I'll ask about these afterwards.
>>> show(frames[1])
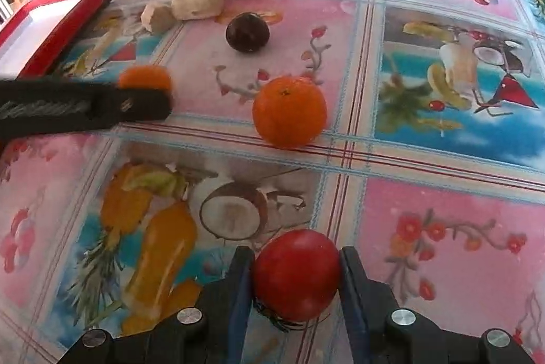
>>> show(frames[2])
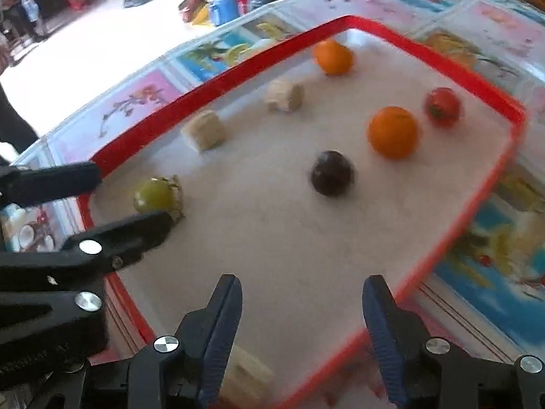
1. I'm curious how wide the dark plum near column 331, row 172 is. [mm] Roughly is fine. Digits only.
26
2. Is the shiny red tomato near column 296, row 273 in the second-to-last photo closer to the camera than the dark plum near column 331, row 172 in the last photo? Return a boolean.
True
